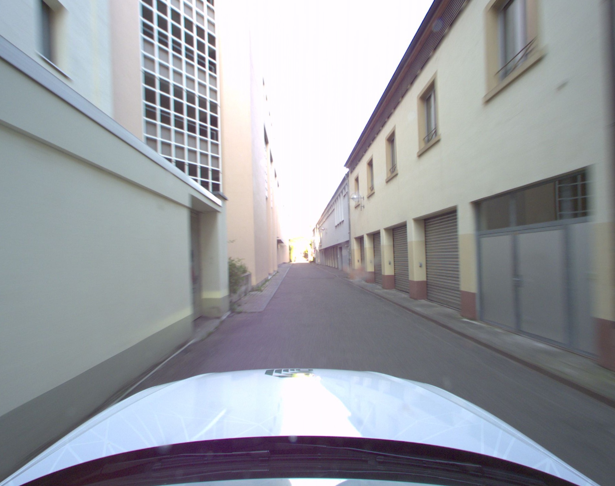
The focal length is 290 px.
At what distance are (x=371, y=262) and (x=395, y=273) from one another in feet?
11.6

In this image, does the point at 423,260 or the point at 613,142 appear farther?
the point at 423,260

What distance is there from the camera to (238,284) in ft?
33.6

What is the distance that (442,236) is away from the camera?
9.66m

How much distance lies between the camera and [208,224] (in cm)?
735

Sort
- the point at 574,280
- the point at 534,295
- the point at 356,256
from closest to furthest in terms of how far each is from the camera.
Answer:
the point at 574,280 → the point at 534,295 → the point at 356,256

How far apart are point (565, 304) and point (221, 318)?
659cm

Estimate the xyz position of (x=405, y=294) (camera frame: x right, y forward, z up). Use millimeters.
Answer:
(3811, 11852, -2034)

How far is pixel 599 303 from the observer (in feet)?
14.5

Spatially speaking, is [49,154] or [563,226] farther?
[563,226]

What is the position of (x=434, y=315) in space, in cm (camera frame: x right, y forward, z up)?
(331, 794, -190)

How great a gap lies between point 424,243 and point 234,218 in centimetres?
789

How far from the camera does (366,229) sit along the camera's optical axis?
1751 centimetres

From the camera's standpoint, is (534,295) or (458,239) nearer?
(534,295)

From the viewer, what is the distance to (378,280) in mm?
16886

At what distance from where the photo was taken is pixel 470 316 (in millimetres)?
7410

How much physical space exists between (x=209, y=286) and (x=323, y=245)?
126ft

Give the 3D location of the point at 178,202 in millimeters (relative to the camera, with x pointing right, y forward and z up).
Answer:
(-2175, 4829, 673)

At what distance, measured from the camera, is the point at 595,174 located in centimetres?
450

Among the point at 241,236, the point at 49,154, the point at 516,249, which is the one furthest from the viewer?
the point at 241,236

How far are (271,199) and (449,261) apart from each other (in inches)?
764

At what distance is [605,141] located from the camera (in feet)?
13.9

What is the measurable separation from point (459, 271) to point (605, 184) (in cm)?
389
